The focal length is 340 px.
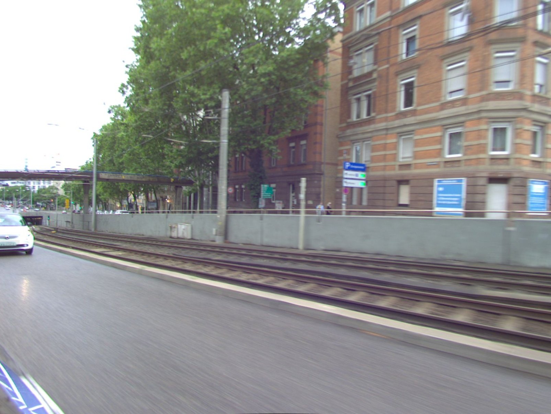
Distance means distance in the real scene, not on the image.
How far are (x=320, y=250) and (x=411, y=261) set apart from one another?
417 cm

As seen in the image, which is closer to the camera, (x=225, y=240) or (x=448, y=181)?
(x=225, y=240)

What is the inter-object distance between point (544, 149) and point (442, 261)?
1426 cm

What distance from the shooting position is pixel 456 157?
20.0 meters

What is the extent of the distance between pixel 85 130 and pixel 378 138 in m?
18.5

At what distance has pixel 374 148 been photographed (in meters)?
24.8

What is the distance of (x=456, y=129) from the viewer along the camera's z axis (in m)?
20.1

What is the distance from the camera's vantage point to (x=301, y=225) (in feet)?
46.4

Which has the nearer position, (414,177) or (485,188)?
(485,188)

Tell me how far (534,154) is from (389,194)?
8379 millimetres

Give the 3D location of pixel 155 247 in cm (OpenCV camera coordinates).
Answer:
(-597, 193, 1716)

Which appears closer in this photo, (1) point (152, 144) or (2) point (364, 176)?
(2) point (364, 176)

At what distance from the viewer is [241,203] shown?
140 feet

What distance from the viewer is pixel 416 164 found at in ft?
72.2

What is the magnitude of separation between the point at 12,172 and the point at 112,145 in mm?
23954

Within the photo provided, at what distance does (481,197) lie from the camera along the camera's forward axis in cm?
1849

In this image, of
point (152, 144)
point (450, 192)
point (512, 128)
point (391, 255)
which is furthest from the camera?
point (152, 144)

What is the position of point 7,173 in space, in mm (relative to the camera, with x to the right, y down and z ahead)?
(-31410, -3782, 40751)

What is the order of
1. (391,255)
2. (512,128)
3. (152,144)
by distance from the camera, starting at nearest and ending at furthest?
(391,255) < (512,128) < (152,144)

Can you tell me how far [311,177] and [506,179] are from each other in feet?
51.3

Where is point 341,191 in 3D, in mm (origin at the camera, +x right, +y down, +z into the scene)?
(5289, -1191, 27493)

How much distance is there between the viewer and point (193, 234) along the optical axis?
20896 mm

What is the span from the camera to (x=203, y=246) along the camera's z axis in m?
16.8
